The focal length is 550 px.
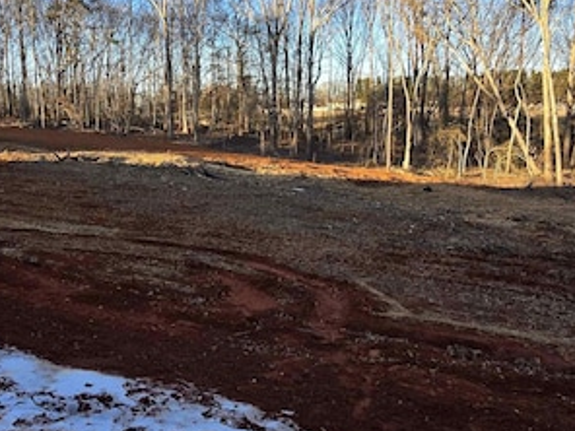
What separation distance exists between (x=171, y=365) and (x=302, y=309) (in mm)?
2314

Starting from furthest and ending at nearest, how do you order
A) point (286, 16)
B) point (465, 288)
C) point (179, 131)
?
point (179, 131) → point (286, 16) → point (465, 288)

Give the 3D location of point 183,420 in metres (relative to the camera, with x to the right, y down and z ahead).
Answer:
(-0.77, 1.46, 3.98)

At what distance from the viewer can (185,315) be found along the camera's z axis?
246 inches

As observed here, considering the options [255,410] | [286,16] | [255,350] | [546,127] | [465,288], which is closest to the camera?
[255,410]

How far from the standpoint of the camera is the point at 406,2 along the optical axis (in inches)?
1131

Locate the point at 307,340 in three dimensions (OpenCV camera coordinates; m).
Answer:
(0.16, 1.30, 6.02)

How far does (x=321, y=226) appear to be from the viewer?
1209 centimetres

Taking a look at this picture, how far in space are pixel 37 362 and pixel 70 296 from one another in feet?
5.84

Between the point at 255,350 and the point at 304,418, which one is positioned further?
the point at 255,350

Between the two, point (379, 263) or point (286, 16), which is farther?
point (286, 16)

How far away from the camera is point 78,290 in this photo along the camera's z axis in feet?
21.2

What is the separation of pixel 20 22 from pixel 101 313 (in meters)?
43.1

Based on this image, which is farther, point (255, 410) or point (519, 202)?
point (519, 202)

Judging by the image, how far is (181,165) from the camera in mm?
18142

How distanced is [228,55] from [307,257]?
47905 mm

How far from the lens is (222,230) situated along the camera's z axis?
10.7 m

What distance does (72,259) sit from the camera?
7.57 metres

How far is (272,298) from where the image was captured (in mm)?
7244

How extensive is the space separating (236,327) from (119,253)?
9.64ft

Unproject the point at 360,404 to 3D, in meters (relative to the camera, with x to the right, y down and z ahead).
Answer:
(0.54, 1.54, 4.81)

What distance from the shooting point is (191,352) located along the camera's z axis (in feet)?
17.5

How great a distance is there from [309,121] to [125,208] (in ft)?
71.5
